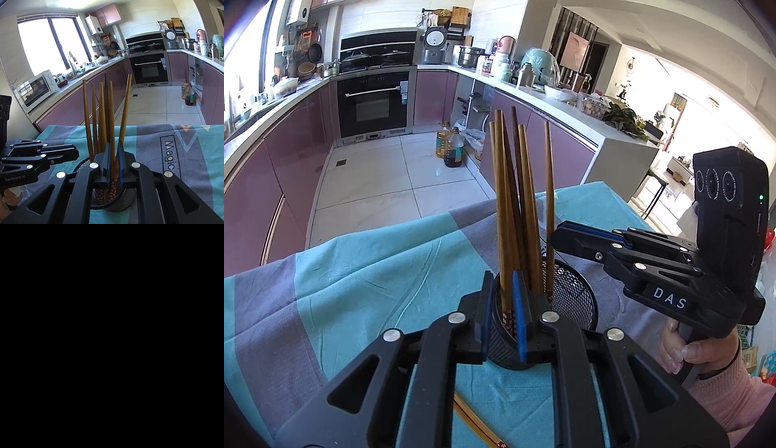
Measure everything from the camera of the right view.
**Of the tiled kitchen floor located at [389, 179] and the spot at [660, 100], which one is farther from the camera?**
The spot at [660, 100]

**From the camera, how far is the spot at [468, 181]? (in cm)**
165.5 cm

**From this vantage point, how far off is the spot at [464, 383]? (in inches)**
7.0 in

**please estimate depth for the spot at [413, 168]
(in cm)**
164.8 cm

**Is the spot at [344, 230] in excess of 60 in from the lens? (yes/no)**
No

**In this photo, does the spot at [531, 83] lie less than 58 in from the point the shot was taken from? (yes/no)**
Yes

